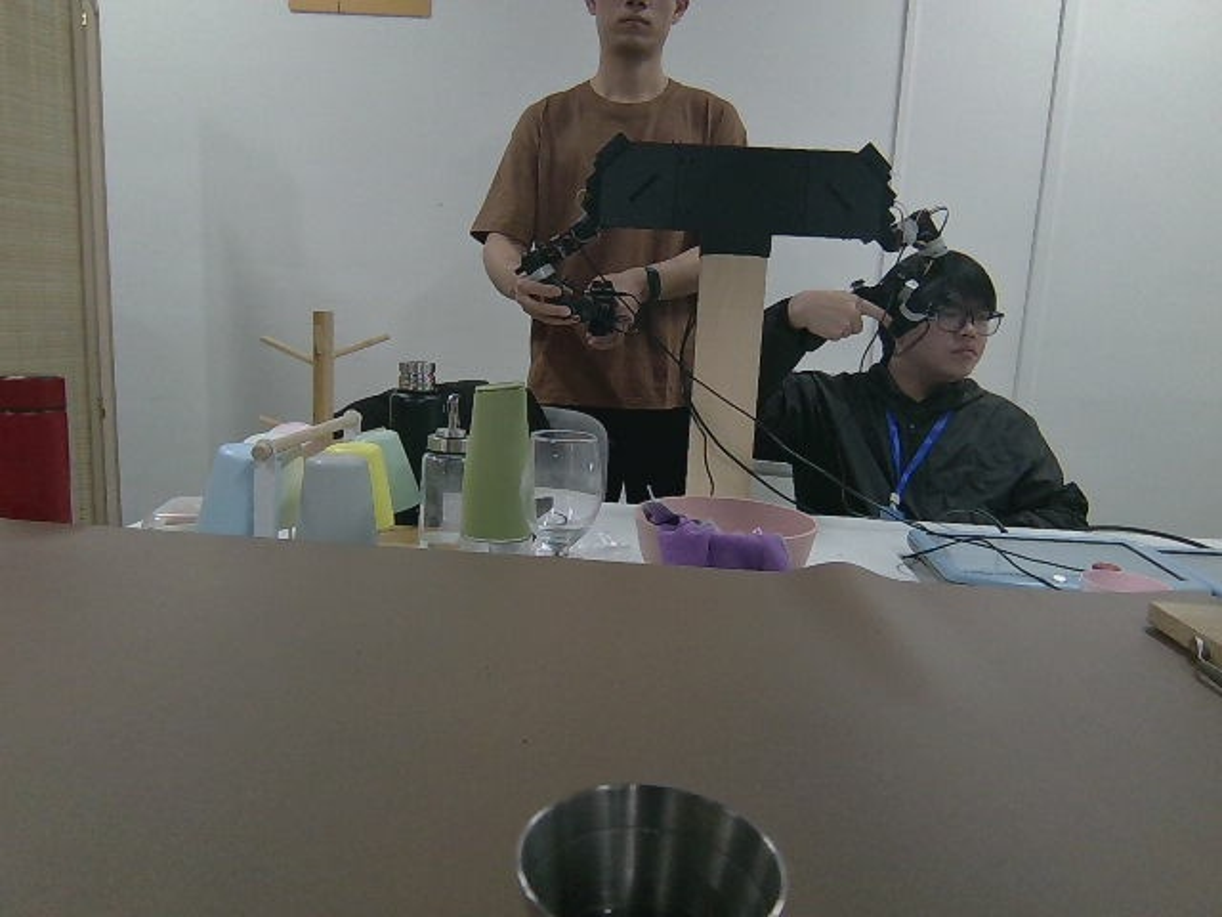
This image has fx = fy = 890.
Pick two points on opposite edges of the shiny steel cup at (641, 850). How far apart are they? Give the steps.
Actual span ≈ 4.6 cm
Endpoints: (518, 850), (776, 850)
Span in pixels = 776 − 518 = 258 px
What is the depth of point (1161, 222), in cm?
254.1
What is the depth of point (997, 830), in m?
0.38
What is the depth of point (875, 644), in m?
0.59
